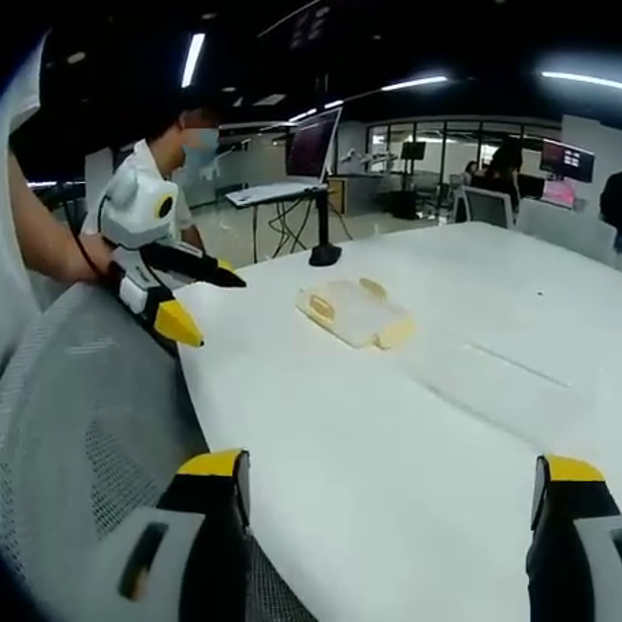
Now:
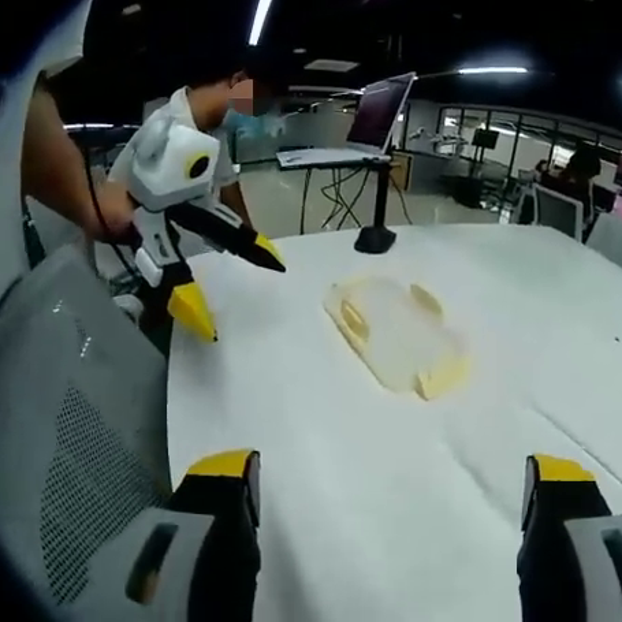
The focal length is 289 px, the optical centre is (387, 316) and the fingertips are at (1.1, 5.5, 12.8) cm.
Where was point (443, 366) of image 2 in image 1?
[394, 327]
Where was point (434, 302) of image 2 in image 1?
[380, 288]
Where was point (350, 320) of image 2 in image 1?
[319, 308]
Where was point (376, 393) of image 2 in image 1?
[346, 350]
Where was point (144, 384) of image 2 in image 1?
[162, 380]
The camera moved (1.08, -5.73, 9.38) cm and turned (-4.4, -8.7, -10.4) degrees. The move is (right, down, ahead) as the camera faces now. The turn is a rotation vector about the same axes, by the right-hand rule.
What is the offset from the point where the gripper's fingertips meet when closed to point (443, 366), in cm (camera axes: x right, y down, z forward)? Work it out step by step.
Match in image 1: (394, 327)
Lens distortion: small
Without the rotation = (394, 327) rotated by (4.4, 8.7, 10.4) degrees = (438, 310)
Disparity in y = 310 - 366 = -56 px
Pixels from centre = 310 - 316 = -6 px
Depth = (focal length * move down - pixels from centre * move ahead) / disparity = (289 * (-5.73) - (-6) * 9.38) / (-56) = (-1655.97 - (-56.28)) / (-56) = -1599.69 / (-56) = 28.6 cm
Right of the camera: about 5.7 cm
Down from the camera: about 5.0 cm
Offset = (right, down, depth) - fingertips = (5.7, 5.0, 28.6) - (1.1, 5.5, 12.8) = (4.6, -0.5, 15.8) cm
Between the fingers? no
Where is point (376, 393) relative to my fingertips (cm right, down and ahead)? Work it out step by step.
Match in image 1: (346, 350)
Lens distortion: small
Without the rotation = (346, 350) rotated by (4.4, 8.7, 10.4) degrees = (387, 324)
Disparity in y = 324 - 393 = -69 px
Pixels from centre = 324 - 316 = 8 px
Depth = (focal length * move down - pixels from centre * move ahead) / disparity = (289 * (-5.73) - 8 * 9.38) / (-69) = (-1655.97 - 75.04) / (-69) = -1731.01 / (-69) = 25.1 cm
Right of the camera: about -1.0 cm
Down from the camera: about 6.9 cm
Offset = (right, down, depth) - fingertips = (-1.0, 6.9, 25.1) - (1.1, 5.5, 12.8) = (-2.1, 1.4, 12.3) cm
Between the fingers? no
